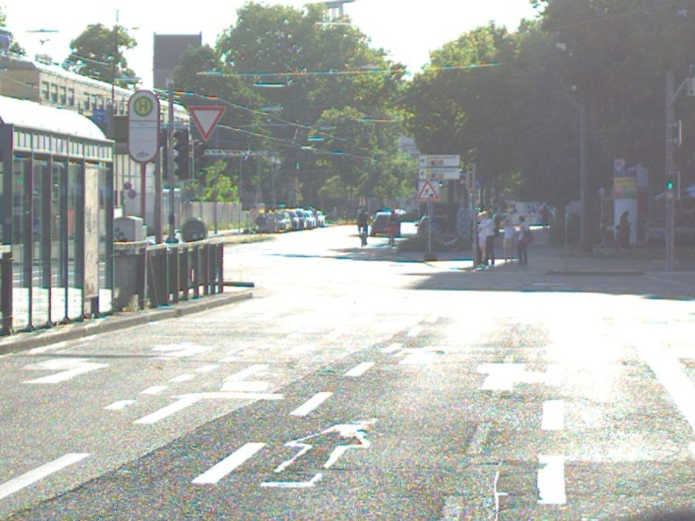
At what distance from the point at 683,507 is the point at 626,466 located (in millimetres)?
3013

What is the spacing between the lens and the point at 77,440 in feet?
69.3

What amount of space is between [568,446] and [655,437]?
1.28 metres

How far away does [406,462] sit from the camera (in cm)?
1935

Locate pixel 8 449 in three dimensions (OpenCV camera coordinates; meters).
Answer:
(-2.27, 1.26, 20.16)

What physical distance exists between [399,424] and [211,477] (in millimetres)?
4970

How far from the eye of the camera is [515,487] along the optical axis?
17.5 m

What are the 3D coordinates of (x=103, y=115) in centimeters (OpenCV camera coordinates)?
(-361, -213, 4443)

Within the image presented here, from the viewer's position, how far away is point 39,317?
3622 centimetres

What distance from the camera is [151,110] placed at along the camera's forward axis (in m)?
49.4

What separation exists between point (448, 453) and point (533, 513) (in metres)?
4.27

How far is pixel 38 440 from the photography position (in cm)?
2117

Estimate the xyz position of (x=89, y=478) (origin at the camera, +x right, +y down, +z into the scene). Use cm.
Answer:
(-153, 129, 1791)

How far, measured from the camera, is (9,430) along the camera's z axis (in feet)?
72.2

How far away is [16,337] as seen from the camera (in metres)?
35.9

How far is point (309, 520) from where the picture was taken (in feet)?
51.1

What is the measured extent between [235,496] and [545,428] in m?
6.11

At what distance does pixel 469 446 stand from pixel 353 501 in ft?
13.3
